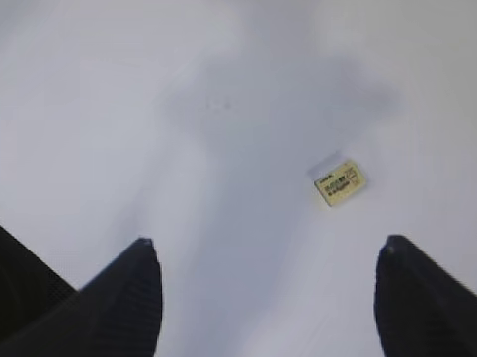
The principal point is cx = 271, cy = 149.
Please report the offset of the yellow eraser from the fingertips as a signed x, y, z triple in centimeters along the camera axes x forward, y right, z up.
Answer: (23.1, 5.5, 0.2)
